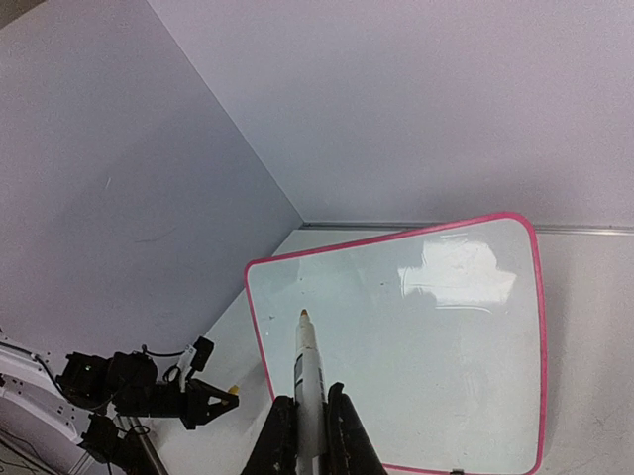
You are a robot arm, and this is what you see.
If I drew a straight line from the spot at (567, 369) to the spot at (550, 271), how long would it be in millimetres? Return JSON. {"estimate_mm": 171}
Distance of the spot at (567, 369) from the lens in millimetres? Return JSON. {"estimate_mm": 320}
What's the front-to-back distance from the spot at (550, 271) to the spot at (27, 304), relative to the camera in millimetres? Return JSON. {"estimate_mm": 141}
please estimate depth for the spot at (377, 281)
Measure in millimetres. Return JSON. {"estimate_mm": 330}
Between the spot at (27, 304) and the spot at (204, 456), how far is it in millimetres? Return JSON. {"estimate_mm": 516}
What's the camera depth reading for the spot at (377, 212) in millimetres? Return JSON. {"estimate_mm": 815}
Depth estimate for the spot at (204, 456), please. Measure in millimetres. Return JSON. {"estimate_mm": 525}
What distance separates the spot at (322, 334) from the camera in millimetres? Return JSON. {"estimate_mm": 377}
